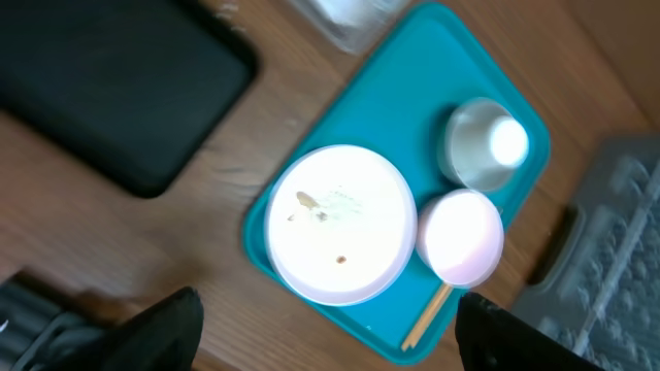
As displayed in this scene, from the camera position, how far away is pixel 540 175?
52.7cm

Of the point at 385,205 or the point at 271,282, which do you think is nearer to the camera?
the point at 271,282

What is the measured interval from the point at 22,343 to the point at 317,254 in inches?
10.76

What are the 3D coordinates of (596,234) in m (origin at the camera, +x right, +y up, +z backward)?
(0.386, -0.070, -0.483)

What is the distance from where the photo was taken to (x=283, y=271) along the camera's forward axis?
368 millimetres

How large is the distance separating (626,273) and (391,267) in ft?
1.405

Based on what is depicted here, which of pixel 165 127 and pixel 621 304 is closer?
pixel 165 127

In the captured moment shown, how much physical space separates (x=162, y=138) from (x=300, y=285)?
215 mm

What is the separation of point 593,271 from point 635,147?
0.219 meters

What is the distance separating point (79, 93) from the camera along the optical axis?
12.34 inches

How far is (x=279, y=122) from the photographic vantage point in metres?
0.381

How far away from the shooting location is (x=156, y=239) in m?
0.339

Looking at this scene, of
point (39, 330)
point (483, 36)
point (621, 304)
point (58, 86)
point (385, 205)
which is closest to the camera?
point (39, 330)

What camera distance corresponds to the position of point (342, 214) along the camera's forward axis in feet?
1.314

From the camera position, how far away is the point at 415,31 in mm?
440

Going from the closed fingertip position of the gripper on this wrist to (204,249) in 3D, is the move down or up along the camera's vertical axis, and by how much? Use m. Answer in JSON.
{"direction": "down", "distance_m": 0.034}

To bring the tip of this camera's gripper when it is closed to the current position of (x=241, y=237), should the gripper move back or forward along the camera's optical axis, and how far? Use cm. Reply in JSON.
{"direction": "forward", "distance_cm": 27.2}

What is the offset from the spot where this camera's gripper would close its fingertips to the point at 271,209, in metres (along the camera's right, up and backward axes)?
(-0.064, 0.009, -0.270)

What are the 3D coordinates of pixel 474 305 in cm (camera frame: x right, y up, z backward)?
(3.7, -3.0, -8.5)

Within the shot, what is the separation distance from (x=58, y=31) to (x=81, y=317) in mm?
266

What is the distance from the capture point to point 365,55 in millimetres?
417

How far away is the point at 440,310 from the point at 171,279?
0.341 meters

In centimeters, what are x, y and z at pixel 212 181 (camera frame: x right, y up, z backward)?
(-12.6, 0.5, -35.7)

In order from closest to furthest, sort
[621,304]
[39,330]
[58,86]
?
1. [39,330]
2. [58,86]
3. [621,304]

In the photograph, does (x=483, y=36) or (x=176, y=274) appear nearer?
(x=176, y=274)

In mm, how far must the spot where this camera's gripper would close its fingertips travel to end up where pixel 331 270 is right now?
309

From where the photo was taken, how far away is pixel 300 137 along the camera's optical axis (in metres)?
0.390
